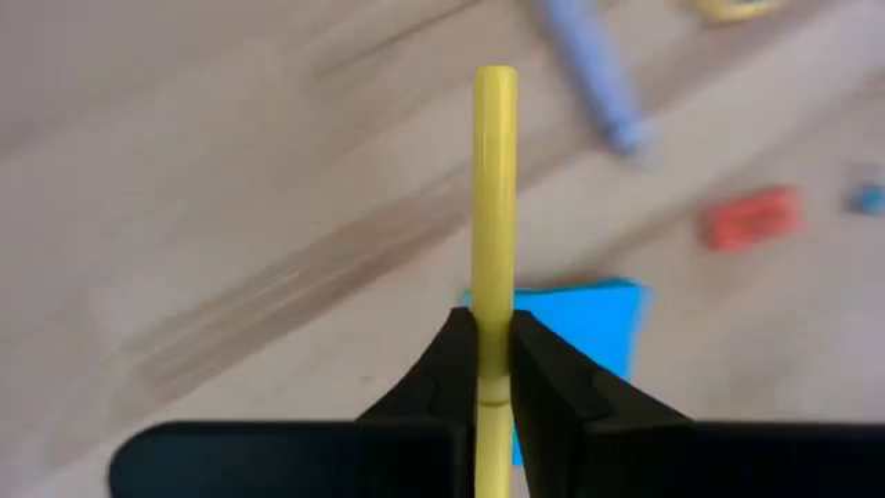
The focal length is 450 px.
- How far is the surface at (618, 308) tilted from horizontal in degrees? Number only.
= 6
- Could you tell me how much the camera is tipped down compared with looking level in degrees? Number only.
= 74
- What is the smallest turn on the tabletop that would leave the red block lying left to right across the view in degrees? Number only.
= 14
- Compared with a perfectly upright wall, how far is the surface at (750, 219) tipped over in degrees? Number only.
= 88
